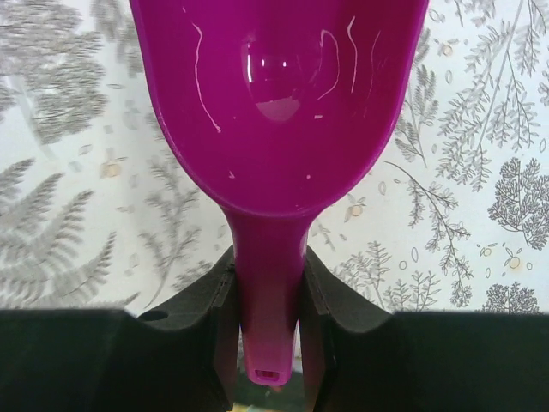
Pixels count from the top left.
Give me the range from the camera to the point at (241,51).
Roughly 3.0 inches from the viewpoint.
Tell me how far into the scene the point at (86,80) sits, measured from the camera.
Close to 7.6 inches.
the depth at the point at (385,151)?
It's about 8.8 inches away.
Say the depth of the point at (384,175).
Its depth is about 9.0 inches.
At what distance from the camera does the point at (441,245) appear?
Depth: 9.6 inches.
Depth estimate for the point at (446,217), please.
Depth: 9.4 inches.
